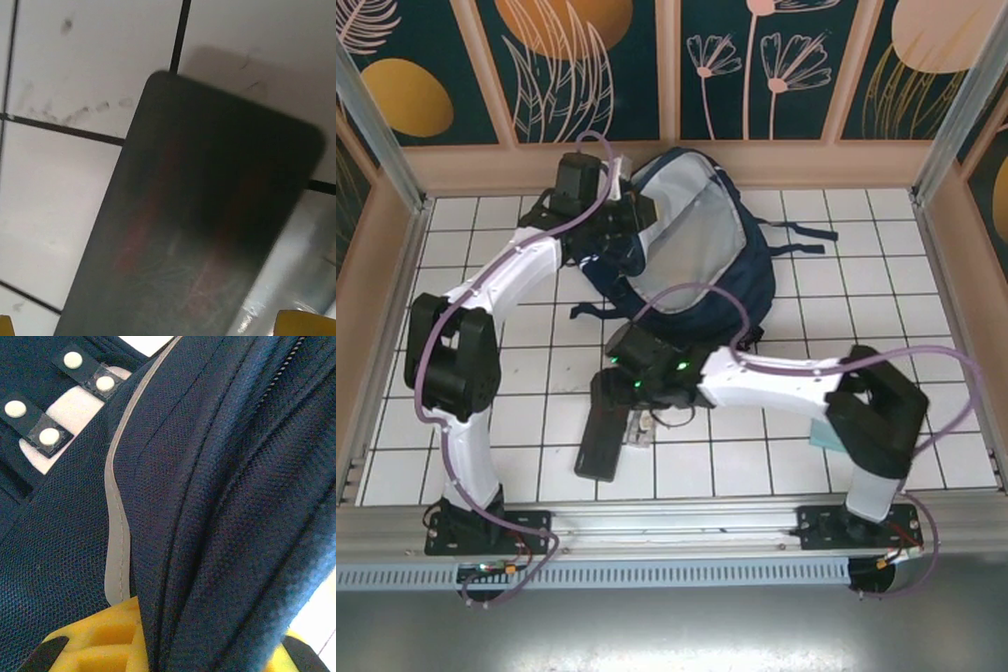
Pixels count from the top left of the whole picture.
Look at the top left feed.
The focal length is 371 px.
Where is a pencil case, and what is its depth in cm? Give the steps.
Position in the image: (191, 268)
Opposite edges: (88, 241), (245, 299)
Span in the image = sqrt((245 - 88)^2 + (299 - 241)^2) = 167 px
True span ≈ 7.0 cm
Distance from the camera = focal length * true span / span in the image = 371 * 7.0 / 167 = 15.6 cm
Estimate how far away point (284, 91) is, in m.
0.141
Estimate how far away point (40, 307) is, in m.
0.214
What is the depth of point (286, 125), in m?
0.127
